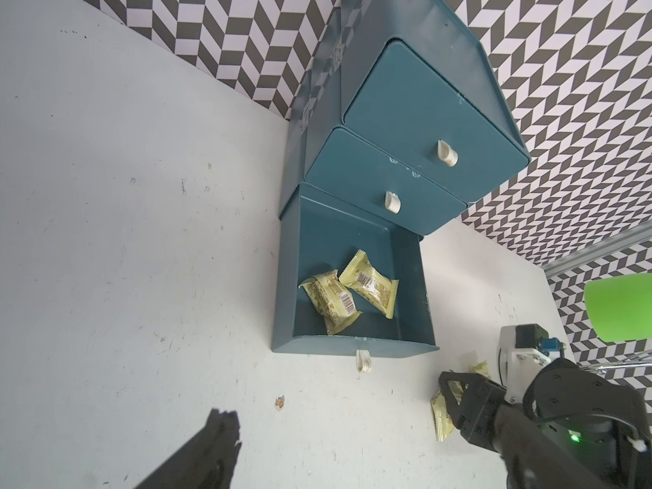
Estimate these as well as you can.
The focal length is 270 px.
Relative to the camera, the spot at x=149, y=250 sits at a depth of 0.278 m.
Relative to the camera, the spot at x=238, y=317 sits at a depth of 0.289 m.
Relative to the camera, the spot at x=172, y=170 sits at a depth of 0.327 m.
